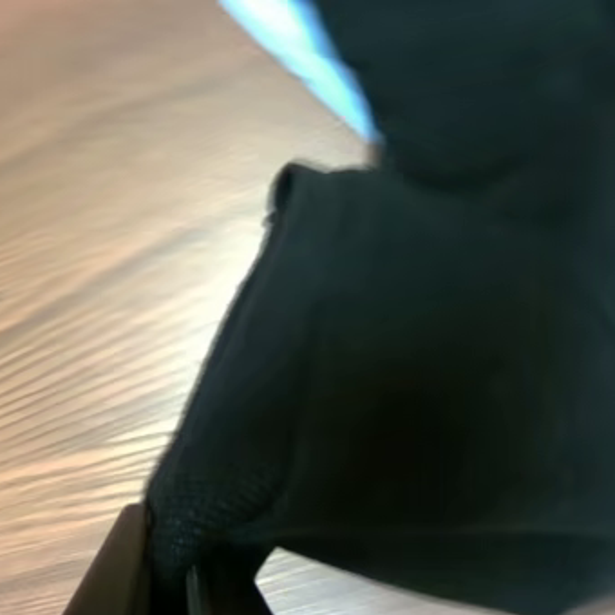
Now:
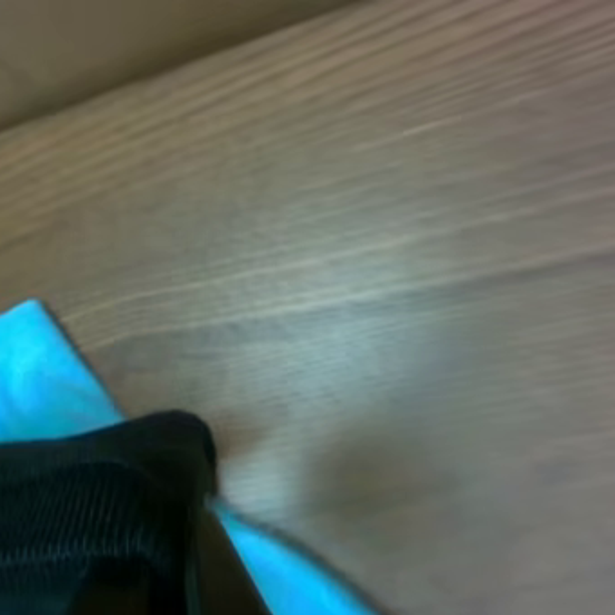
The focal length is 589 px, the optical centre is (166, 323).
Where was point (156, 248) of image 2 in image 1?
[100, 43]
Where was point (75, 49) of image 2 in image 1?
out of view
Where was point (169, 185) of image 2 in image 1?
out of view
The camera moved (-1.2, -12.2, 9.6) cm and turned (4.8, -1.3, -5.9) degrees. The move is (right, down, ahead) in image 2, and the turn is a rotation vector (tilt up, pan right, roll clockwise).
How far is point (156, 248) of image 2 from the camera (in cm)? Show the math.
In image 1: (100, 43)
Lens distortion: small
Without the rotation = (100, 43) rotated by (-4.8, 1.3, 5.9) degrees = (141, 97)
Disparity in y = 97 - 248 = -151 px
Pixels from centre = 97 - 323 = -226 px
Depth = (focal length × move down - pixels from centre × move ahead) / disparity = (589 × (-12.2) - (-226) × 9.6) / (-151) = (-7185.8 - (-2169.6)) / (-151) = -5016.2 / (-151) = 33.2 cm
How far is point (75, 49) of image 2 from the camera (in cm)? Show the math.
In image 1: out of view, so can't triangulate
Depth ≈ 33.5 cm
